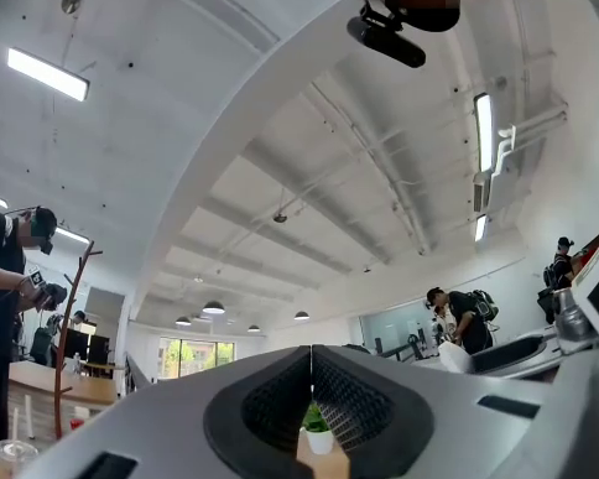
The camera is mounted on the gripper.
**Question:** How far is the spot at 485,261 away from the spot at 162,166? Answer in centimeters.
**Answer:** 735 cm

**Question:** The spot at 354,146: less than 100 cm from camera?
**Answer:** No

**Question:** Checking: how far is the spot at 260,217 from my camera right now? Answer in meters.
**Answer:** 3.77 m

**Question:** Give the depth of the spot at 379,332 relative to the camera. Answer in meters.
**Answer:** 5.41 m

